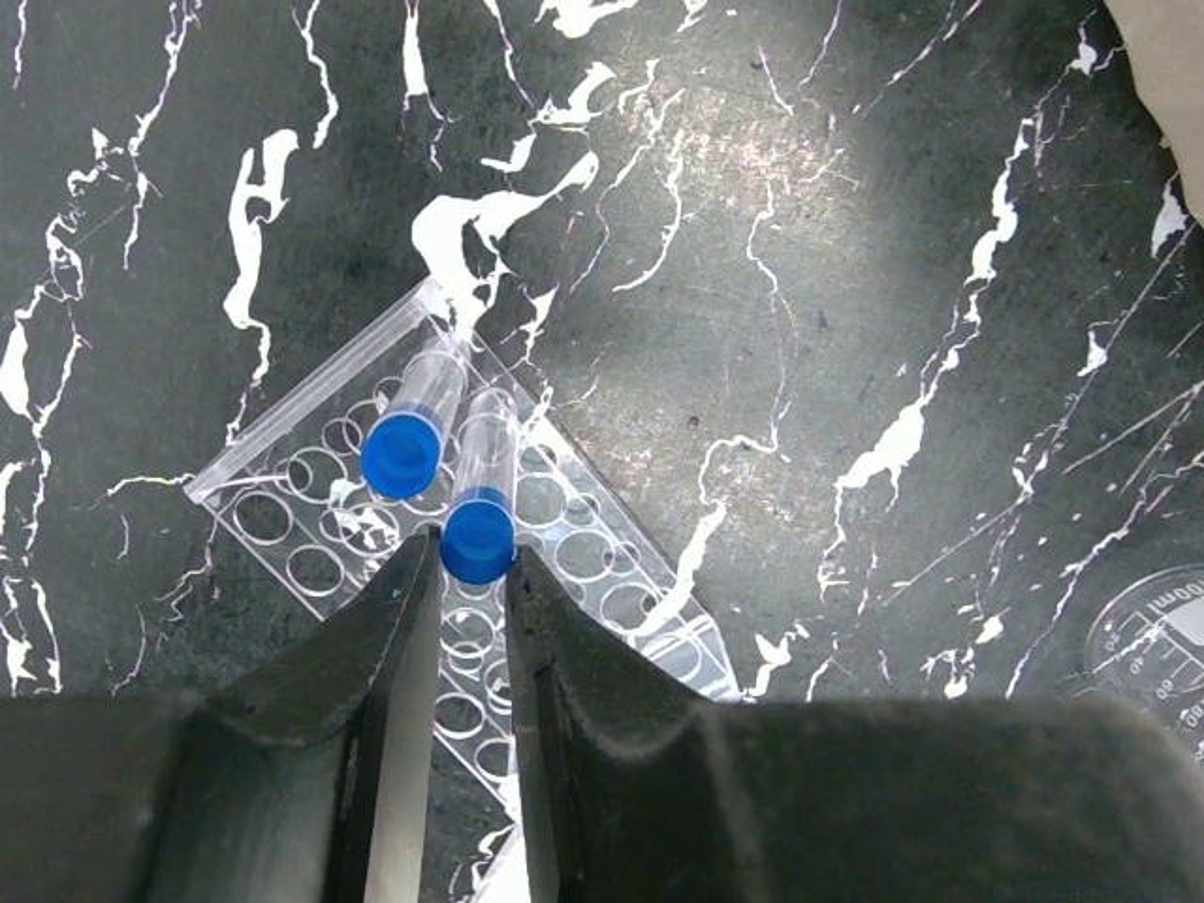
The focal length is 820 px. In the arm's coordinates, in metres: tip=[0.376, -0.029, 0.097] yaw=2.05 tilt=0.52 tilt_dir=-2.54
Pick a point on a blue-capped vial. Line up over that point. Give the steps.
Blue-capped vial: at (476, 535)
Spot straight below the gripper: (469, 556)
Gap right in the image ≈ 0.002 m
Gap up in the image ≈ 0.010 m
Image right, in the arm's axes = (cos(yaw), sin(yaw)) = (cos(2.05), sin(2.05)) = (-0.461, 0.887)
Image up, in the arm's axes = (-sin(yaw), cos(yaw)) = (-0.887, -0.461)
Move = gap right × image right + gap up × image up = 0.002 × (-0.461, 0.887) + 0.010 × (-0.887, -0.461) = (-0.010, -0.003) m
Target = tip + move = (0.376, -0.029) + (-0.010, -0.003) = (0.366, -0.032) m
Length of the move = √((-0.010)² + (-0.003)²) = 0.010 m
Lined up to begin with (within 0.02 m)? 0.010 < 0.02, so yes
